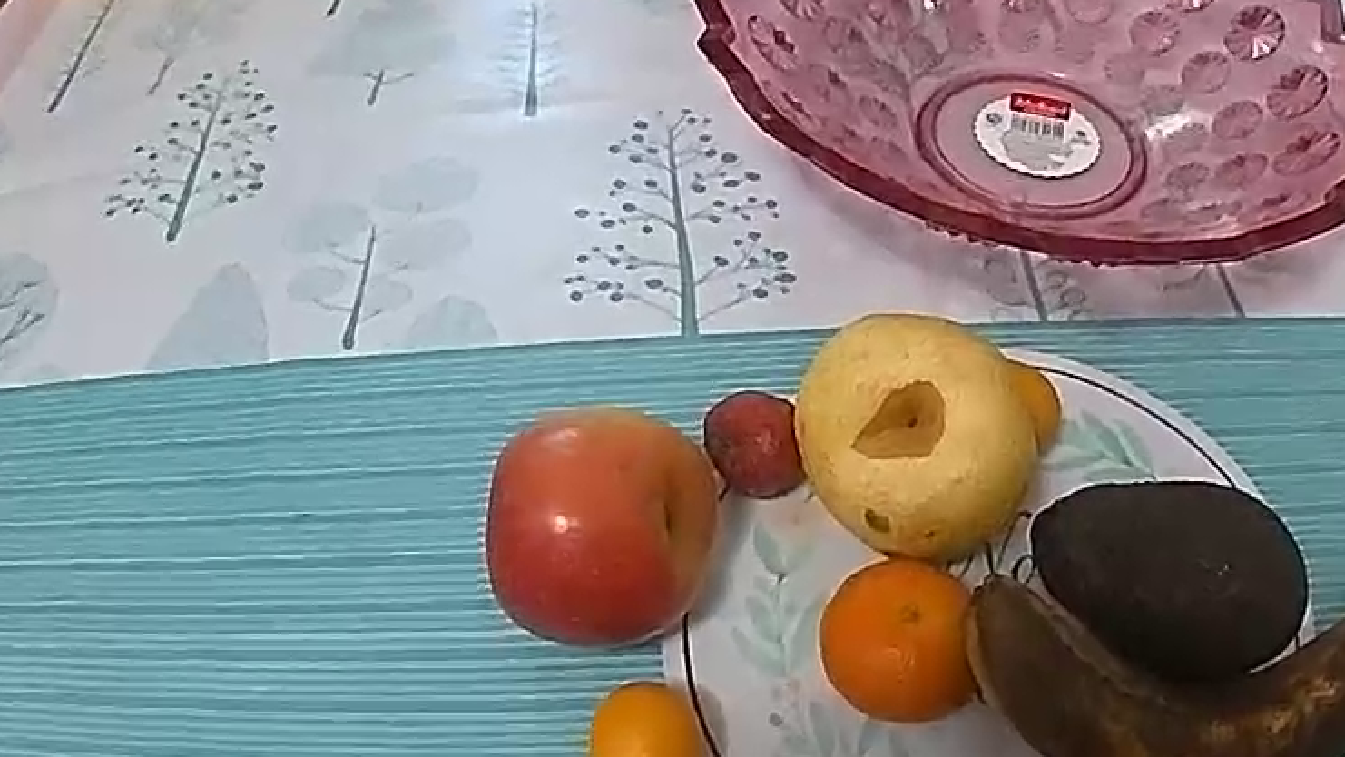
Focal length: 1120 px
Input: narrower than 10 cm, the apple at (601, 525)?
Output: yes
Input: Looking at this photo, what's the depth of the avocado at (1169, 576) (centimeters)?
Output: approx. 29.0 cm
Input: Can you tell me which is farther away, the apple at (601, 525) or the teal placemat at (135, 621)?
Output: the teal placemat
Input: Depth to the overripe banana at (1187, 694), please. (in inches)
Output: approx. 11.1 in
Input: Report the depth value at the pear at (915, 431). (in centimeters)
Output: approx. 30.9 cm
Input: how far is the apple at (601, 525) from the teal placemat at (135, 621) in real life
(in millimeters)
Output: approx. 178 mm
